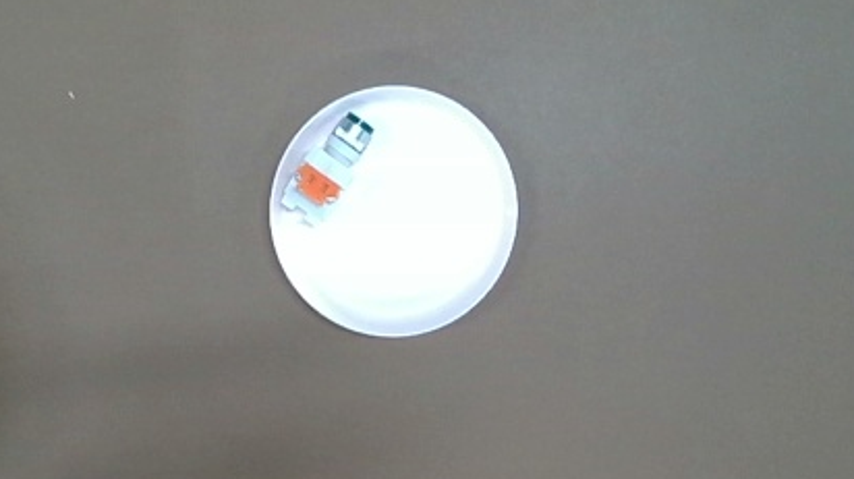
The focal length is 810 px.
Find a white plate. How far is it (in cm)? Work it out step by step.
Position in the image: (415, 243)
Edges: (305, 299), (481, 123)
Size in the image = √((481 − 305)² + (299 − 123)²) = 249 px
Actual size ≈ 18.4 cm
Depth = focal length × actual size ÷ size in the image = 810 × 18.4 ÷ 249 = 59.9 cm
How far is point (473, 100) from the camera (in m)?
0.597
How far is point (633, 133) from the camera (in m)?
0.598
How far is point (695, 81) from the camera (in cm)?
59.1
